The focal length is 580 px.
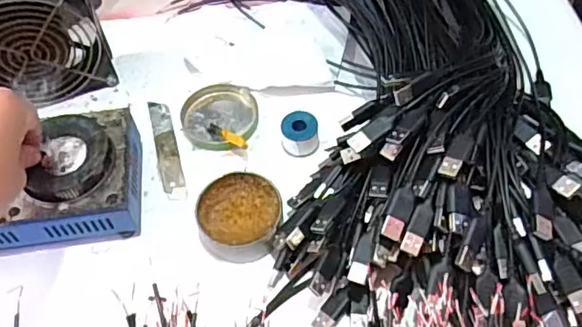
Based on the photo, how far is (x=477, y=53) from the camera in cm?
44.3

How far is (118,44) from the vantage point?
56.3 centimetres

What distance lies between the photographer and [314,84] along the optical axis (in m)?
0.50

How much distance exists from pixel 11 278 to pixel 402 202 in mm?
279

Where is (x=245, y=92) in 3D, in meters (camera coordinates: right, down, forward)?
(-0.040, -0.063, 0.509)

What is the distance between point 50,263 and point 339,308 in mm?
214

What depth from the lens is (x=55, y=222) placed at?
0.41m

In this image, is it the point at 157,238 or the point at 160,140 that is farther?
the point at 160,140

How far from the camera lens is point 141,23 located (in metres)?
0.58

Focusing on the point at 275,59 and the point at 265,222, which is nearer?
the point at 265,222

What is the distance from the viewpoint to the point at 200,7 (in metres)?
0.57

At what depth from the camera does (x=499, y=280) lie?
1.167 ft

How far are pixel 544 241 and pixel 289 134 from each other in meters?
0.21

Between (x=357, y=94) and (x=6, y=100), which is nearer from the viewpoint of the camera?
(x=6, y=100)

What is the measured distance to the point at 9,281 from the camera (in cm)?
40.8

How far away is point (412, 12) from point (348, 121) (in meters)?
0.11

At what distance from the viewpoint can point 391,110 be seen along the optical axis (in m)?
0.40

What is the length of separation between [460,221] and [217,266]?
0.585 feet

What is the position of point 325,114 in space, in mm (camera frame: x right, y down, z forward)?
(30, -42, 496)

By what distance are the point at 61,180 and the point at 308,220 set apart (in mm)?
175

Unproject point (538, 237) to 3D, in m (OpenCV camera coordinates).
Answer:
(0.151, 0.045, 0.350)

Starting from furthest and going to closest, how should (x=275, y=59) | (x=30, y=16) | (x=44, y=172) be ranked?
(x=275, y=59) > (x=30, y=16) > (x=44, y=172)

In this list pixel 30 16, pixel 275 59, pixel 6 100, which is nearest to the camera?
pixel 6 100
